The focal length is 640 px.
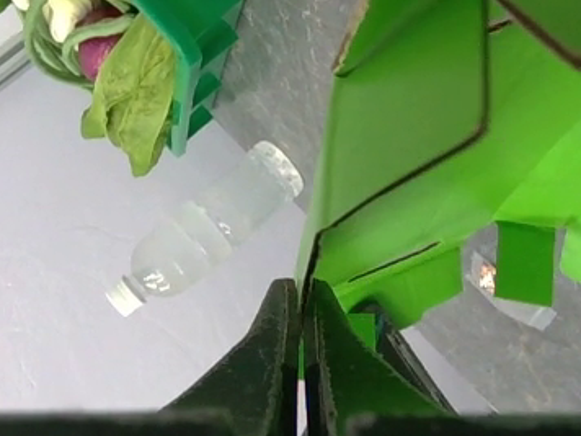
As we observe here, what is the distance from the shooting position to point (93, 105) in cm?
53.7

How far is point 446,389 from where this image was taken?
0.768 meters

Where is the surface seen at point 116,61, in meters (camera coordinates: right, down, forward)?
(-0.124, -0.112, 0.458)

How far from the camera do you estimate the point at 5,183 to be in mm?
770

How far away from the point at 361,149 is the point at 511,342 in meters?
0.419

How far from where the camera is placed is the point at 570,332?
0.381 metres

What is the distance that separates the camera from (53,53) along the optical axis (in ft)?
2.081

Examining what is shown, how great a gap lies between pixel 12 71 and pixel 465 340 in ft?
2.009

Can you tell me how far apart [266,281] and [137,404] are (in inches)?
8.00

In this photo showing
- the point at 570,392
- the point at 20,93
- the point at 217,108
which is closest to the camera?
the point at 570,392

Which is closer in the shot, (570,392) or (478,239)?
(478,239)

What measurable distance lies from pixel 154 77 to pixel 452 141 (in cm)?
38.3

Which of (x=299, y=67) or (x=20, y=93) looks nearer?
(x=299, y=67)

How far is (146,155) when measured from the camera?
1.879 feet

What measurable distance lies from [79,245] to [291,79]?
1.397ft

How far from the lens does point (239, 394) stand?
84 millimetres

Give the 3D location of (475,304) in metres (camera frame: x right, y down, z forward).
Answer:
(0.141, 0.065, 0.480)

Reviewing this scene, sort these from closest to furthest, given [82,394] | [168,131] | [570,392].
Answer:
1. [570,392]
2. [168,131]
3. [82,394]

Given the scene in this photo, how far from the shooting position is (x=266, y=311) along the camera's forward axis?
4.82 inches

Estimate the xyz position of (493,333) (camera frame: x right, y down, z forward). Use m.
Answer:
(0.160, 0.091, 0.497)

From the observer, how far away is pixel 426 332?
66.2 cm

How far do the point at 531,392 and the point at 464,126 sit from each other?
50.7 centimetres
